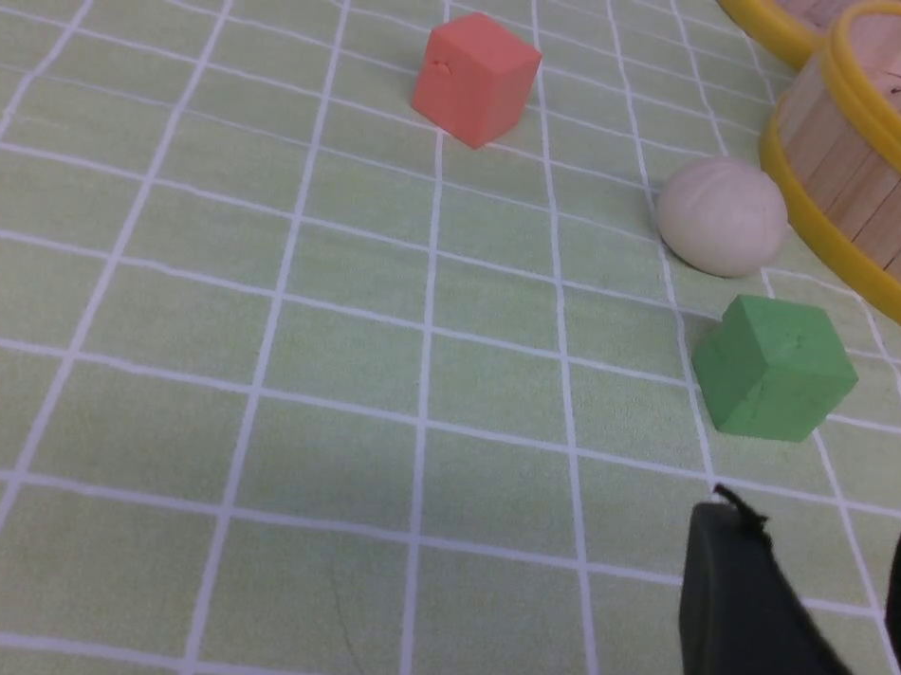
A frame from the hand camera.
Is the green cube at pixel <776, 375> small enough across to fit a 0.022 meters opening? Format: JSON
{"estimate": false}
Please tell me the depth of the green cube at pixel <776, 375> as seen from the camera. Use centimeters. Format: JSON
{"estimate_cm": 27.8}
